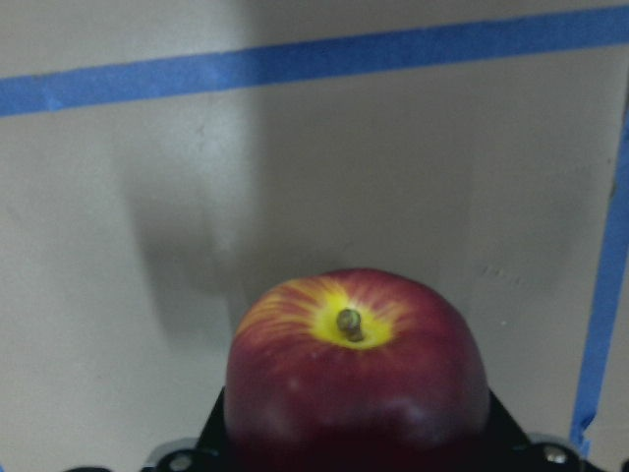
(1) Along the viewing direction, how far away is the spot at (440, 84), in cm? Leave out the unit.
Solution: 13.1
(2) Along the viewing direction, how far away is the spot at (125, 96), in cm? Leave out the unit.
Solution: 13.2
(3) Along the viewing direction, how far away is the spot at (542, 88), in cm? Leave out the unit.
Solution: 13.3
